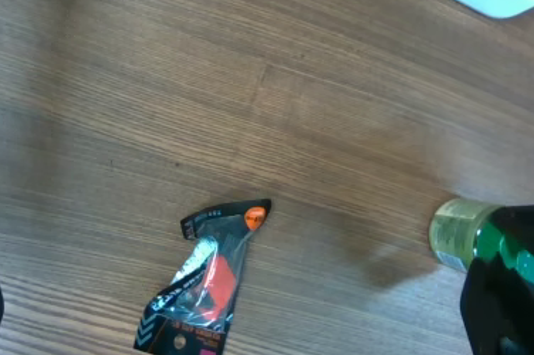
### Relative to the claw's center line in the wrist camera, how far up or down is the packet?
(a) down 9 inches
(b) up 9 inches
a

